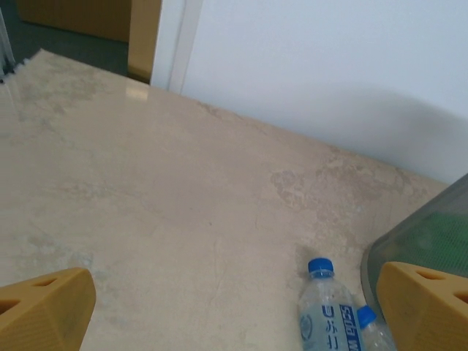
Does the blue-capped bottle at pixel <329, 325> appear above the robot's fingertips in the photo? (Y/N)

N

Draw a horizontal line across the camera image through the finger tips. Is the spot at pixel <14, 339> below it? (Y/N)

Y

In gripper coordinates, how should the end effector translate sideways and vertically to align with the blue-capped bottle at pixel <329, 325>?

right by 106 mm and down by 213 mm

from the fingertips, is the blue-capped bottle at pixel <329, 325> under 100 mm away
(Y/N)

N

